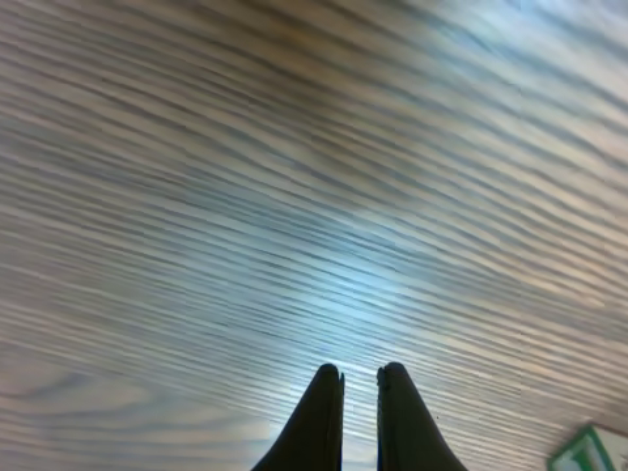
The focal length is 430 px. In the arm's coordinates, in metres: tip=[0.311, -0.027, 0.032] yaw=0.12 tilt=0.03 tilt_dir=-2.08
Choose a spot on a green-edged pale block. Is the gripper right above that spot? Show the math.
Green-edged pale block: pixel (605, 453)
Spot straight below the gripper: (355, 282)
Gap right in the picture ≈ 0.095 m
Gap up in the picture ≈ -0.071 m
Picture right, in the arm's axes = (cos(yaw), sin(yaw)) = (cos(0.12), sin(0.12)) = (0.993, 0.120)
Picture up, in the arm's axes = (-sin(yaw), cos(yaw)) = (-0.120, 0.993)
Move = gap right × picture right + gap up × picture up = 0.095 × (0.993, 0.120) + (-0.071) × (-0.120, 0.993) = (0.103, -0.059) m
Goal = tip + move = (0.311, -0.027) + (0.103, -0.059) = (0.414, -0.086) m
Distance to move = √(0.103² + (-0.059)²) = 0.119 m
Lined up (within 0.02 m)? 0.119 ≥ 0.02, so no
